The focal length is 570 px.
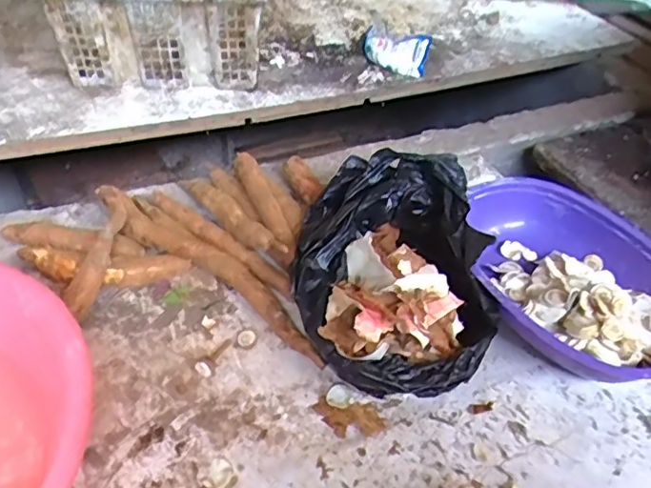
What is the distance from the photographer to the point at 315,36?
1.12m

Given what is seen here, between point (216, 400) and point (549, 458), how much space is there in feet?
1.07

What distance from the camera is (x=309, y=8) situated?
1231mm

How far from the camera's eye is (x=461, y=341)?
0.61 metres

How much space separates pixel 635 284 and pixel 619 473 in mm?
226

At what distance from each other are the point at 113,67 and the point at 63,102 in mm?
95

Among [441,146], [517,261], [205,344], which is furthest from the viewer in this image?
[441,146]

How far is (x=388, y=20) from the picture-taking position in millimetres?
1185

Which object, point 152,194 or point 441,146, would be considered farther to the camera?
point 441,146

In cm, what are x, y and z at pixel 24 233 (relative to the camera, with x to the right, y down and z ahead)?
(-37.2, -1.4, 70.9)

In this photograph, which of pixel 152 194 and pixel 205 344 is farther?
pixel 152 194

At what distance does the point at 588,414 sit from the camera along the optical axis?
1.886 ft

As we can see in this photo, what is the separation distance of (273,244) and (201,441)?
0.24 m

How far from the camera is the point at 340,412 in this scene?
0.57 meters

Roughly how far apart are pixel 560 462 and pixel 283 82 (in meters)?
0.72

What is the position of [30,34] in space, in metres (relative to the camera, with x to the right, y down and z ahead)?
(-0.546, -0.387, 1.061)

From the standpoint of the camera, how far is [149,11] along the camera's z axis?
0.84m

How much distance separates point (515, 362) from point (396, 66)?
0.60 m

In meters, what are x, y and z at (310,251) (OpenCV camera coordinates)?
(-0.017, 0.008, 0.639)

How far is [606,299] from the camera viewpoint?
596 mm

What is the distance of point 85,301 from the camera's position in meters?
0.63

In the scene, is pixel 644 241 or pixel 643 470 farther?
pixel 644 241

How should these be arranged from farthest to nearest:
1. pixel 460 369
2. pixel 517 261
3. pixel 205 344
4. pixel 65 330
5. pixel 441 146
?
pixel 441 146 → pixel 517 261 → pixel 205 344 → pixel 460 369 → pixel 65 330
